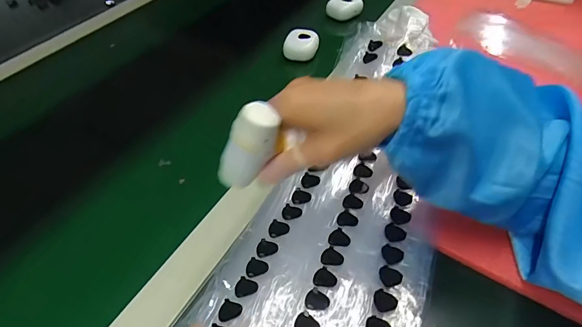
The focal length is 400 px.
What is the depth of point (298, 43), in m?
0.545
